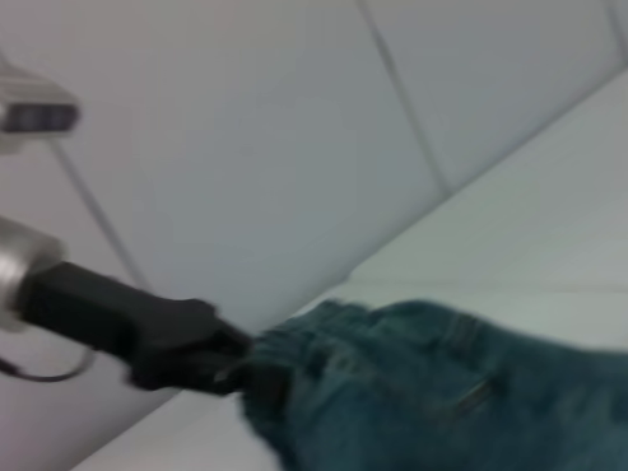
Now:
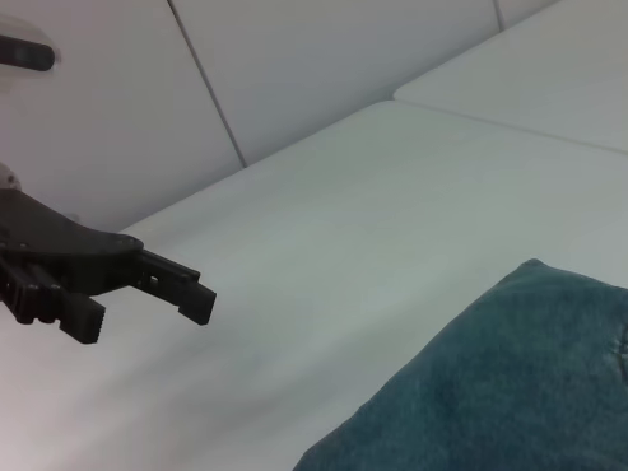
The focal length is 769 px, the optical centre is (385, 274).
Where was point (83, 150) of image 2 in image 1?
[22, 387]
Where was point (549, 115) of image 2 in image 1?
[519, 264]
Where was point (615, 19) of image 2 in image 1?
[566, 165]
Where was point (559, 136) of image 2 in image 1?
[534, 283]
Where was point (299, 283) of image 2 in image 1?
out of view
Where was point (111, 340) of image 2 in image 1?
out of view
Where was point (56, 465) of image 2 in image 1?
out of view
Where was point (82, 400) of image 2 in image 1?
out of view
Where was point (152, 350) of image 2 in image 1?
out of view
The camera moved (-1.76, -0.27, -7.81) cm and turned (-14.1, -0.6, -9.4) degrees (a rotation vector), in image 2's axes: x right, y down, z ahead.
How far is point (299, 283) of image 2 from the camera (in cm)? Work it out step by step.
Same point in image 1: out of view, so can't triangulate
Depth ≈ 63.9 cm
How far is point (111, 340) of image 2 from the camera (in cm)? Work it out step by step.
Same point in image 1: out of view, so can't triangulate
Depth ≈ 66.1 cm
